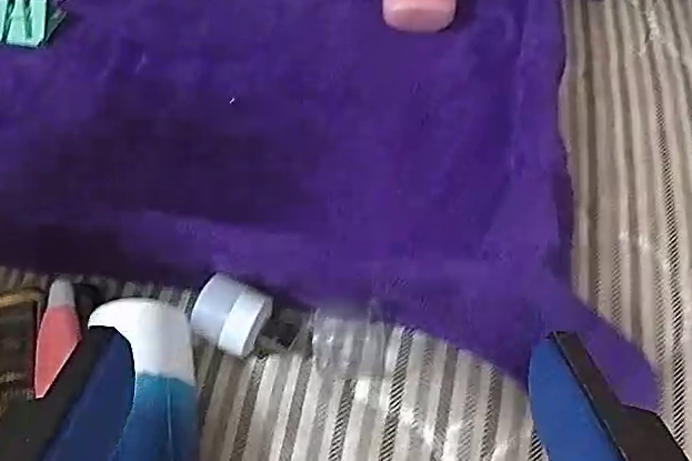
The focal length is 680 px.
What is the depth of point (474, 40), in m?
0.305
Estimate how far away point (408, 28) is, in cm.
31.0
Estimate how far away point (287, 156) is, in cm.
27.7
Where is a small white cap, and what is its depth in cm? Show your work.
Pixel: (229, 311)
Edges: (197, 299), (260, 330)
Size in pixels = sqrt((260 - 197)^2 + (330 - 299)^2) = 70 px
Real size ≈ 2.4 cm
Depth = focal length * real size / size in pixels = 680 * 2.4 / 70 = 23.3 cm
